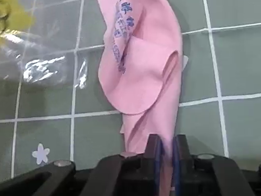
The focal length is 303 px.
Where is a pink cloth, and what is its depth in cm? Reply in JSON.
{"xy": [136, 49], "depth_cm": 18.4}
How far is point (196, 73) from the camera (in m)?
0.18
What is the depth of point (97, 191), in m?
0.08
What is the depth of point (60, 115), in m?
0.19
